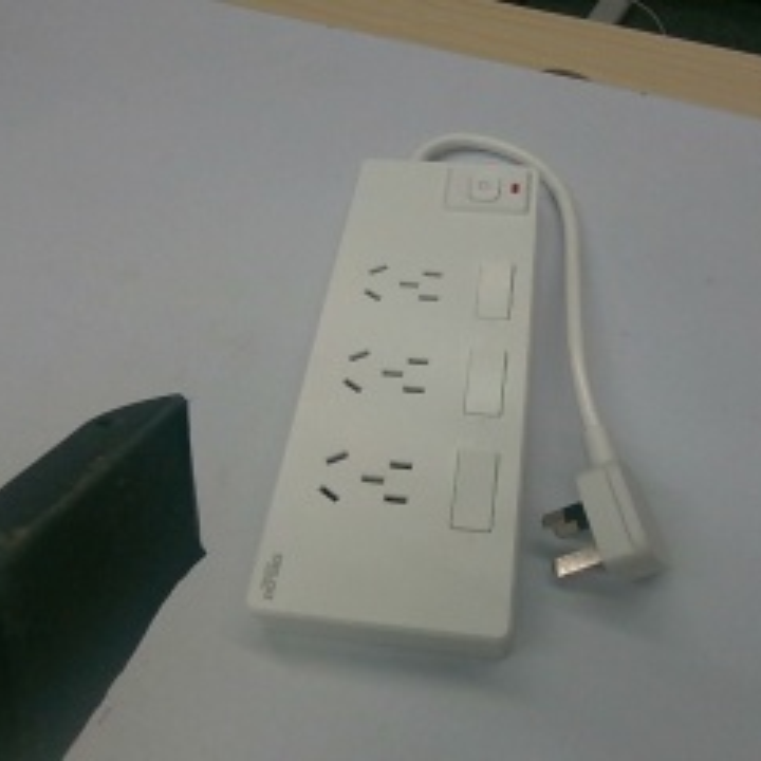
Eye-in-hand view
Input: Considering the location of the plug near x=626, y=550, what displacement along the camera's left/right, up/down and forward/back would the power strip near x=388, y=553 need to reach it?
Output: Right by 7.5 centimetres, then up by 0.4 centimetres, then back by 1.1 centimetres.
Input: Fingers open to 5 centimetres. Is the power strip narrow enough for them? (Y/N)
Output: N.
